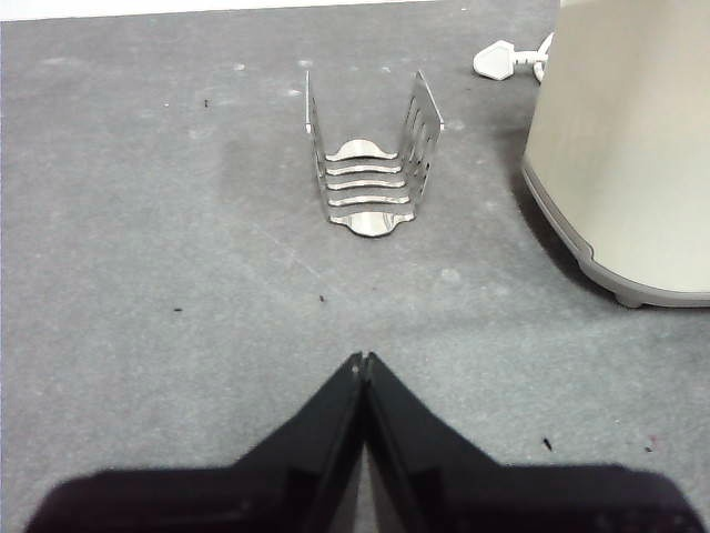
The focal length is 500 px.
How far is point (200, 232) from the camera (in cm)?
30.3
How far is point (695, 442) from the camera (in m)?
0.203
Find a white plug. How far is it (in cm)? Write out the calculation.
Location: (496, 61)
Endpoints: (501, 40), (514, 71)
Span in pixels = √((514 - 501)² + (71 - 40)²) = 34 px
Real span ≈ 3.2 cm
Depth = focal length · real span / span in pixels = 500 · 3.2 / 34 = 47.1 cm
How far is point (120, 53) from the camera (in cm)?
52.7
